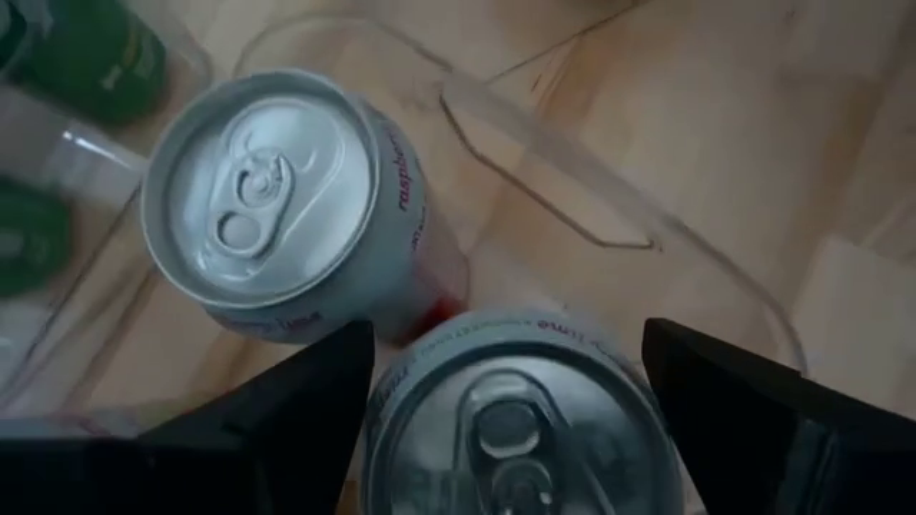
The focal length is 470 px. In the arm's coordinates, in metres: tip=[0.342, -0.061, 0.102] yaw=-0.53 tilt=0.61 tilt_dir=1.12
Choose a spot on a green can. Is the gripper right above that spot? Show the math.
Green can: at (80, 50)
Spot straight below the gripper: (504, 342)
Gap right in the picture ≈ -0.183 m
Gap up in the picture ≈ 0.133 m
Picture right, in the arm's axes = (cos(yaw), sin(yaw)) = (cos(-0.53), sin(-0.53)) = (0.863, -0.506)
Picture up, in the arm's axes = (-sin(yaw), cos(yaw)) = (0.506, 0.863)
Move = gap right · picture right + gap up · picture up = -0.183 · (0.863, -0.506) + 0.133 · (0.506, 0.863) = (-0.091, 0.207) m
New position = tip + move = (0.342, -0.061) + (-0.091, 0.207) = (0.251, 0.146) m
Length of the move = √((-0.091)² + 0.207²) = 0.226 m
Lined up (within 0.02 m)? 0.226 ≥ 0.02, so no
